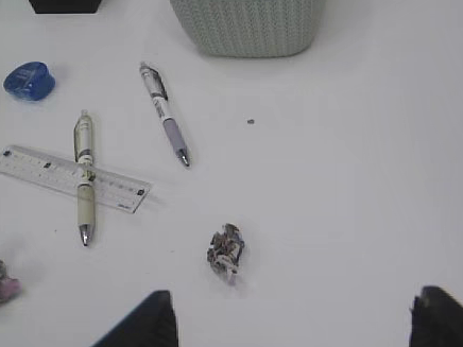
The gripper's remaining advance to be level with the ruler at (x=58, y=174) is 30.8cm.
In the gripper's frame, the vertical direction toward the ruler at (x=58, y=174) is down.
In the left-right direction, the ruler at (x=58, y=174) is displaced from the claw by 18.7cm left.
